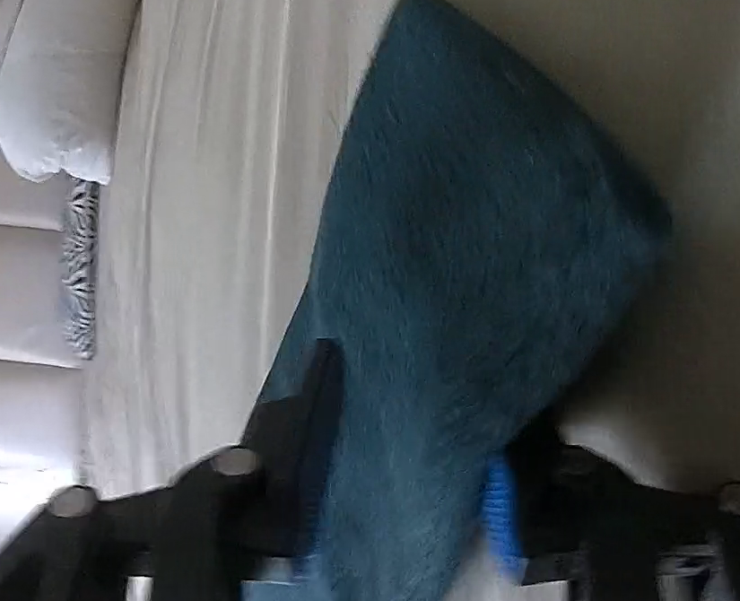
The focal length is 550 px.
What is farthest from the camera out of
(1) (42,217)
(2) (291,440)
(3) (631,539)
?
(1) (42,217)

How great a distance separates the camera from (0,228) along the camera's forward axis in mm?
1475

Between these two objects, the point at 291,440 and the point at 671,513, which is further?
the point at 291,440

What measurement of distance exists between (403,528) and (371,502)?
11 mm

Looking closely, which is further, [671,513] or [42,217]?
[42,217]

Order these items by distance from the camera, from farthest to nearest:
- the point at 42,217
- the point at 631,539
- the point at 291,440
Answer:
the point at 42,217 > the point at 291,440 > the point at 631,539

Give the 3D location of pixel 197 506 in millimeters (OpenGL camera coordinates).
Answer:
(-25, -30, -75)

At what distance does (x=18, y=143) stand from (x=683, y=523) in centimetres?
112.7

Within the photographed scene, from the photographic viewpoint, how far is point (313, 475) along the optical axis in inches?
3.53

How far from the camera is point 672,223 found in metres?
0.089

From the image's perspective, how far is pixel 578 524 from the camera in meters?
0.072

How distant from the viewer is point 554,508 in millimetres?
77

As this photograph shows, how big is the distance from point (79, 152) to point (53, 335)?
981 mm

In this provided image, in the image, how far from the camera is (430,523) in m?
0.124

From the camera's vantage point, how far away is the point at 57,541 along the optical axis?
0.066 meters

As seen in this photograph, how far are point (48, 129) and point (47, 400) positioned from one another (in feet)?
4.217

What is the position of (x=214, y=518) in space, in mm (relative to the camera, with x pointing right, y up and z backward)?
(-22, -31, -73)

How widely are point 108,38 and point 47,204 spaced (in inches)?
32.97

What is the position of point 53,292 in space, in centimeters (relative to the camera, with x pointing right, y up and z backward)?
(-103.0, -0.6, -161.3)

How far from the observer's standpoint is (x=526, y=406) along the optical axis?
10.1cm

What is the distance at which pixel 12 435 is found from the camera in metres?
1.786

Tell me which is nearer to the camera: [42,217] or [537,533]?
[537,533]

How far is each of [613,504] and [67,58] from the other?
1.064 metres
